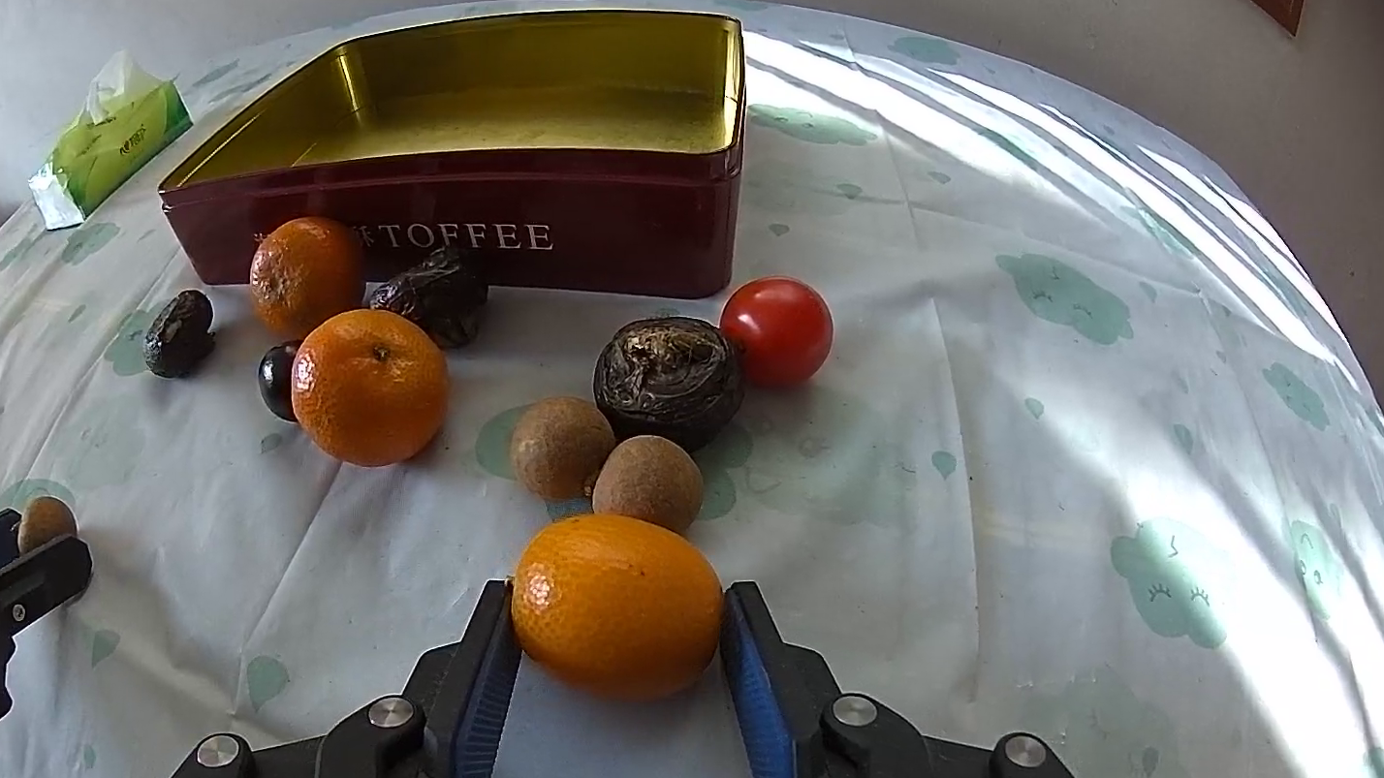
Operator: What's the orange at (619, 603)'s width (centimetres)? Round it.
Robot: 4 centimetres.
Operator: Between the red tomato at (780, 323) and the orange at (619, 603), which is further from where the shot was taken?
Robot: The red tomato.
